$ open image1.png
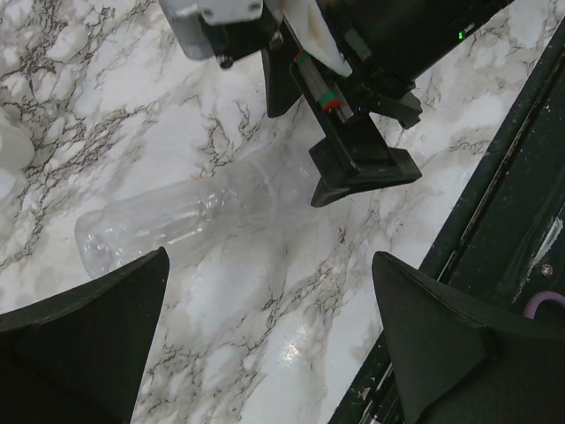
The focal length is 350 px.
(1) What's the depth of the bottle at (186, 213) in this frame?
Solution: 0.300 metres
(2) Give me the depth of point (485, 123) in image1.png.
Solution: 0.320 metres
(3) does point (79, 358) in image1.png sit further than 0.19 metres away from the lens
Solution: no
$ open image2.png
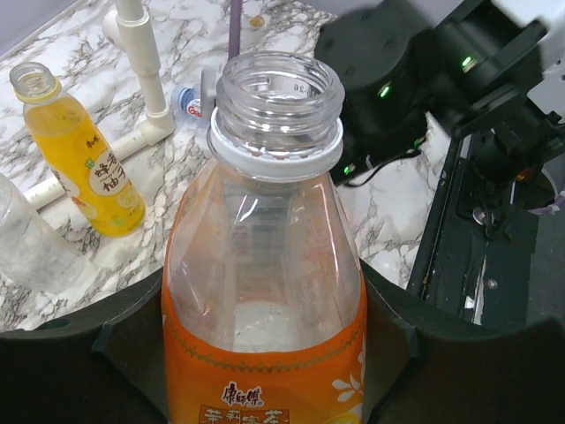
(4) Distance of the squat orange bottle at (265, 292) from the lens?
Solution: 0.085 metres
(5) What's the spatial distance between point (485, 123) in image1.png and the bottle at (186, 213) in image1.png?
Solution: 0.287 metres
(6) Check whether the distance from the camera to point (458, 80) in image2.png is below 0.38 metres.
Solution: yes
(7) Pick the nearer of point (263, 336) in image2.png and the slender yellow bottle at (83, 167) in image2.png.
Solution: point (263, 336) in image2.png
